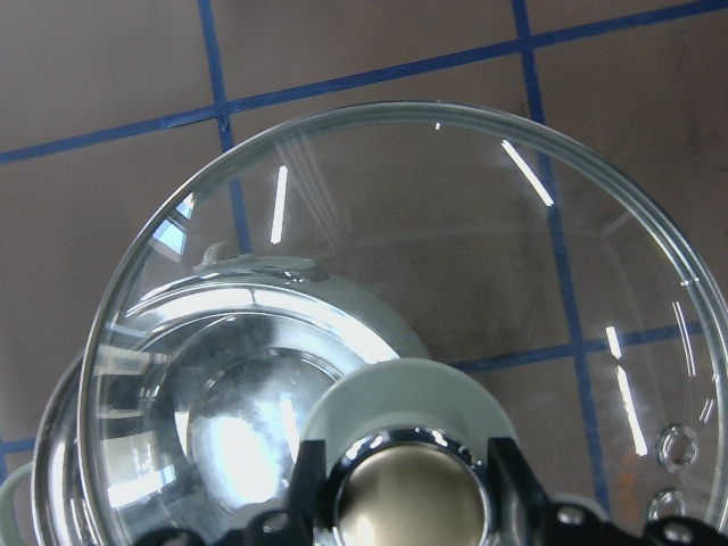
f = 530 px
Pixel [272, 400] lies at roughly 281 mm from the camera.
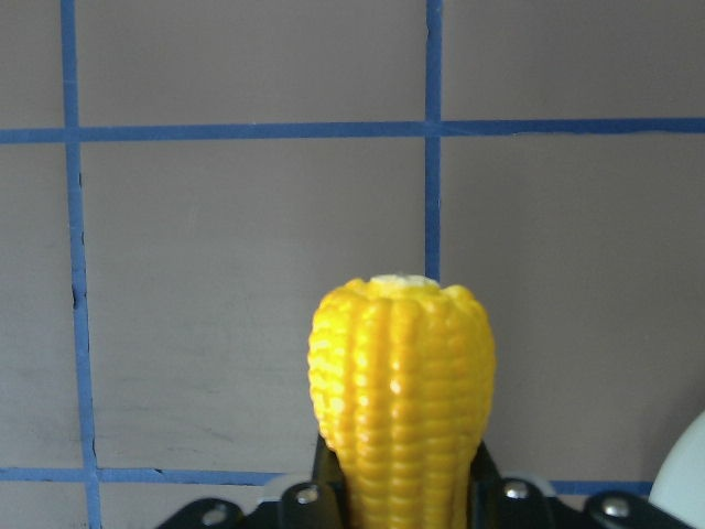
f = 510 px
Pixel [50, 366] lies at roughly 357 mm from the camera.
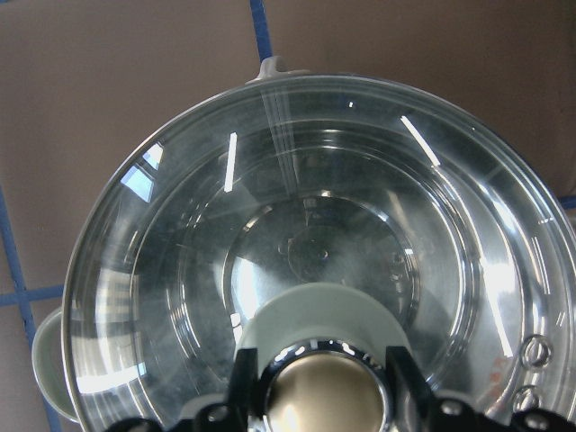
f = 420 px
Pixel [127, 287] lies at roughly 219 mm from the camera.
